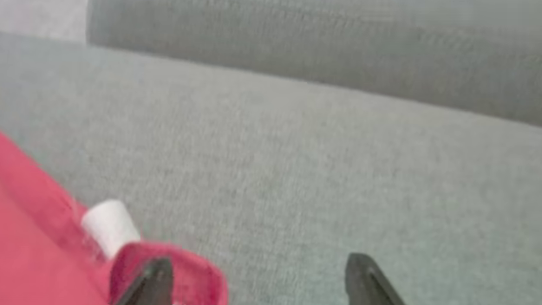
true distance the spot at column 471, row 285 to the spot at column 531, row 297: 0.9 inches
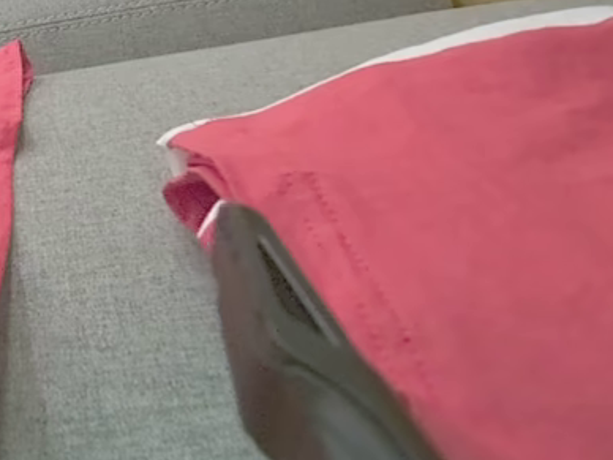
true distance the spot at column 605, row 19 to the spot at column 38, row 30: 12.9 inches
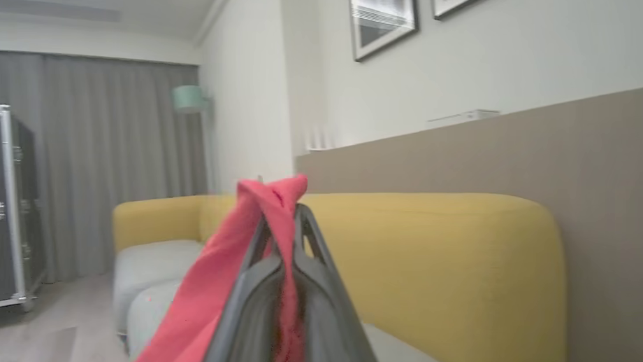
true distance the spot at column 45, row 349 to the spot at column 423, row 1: 94.6 inches
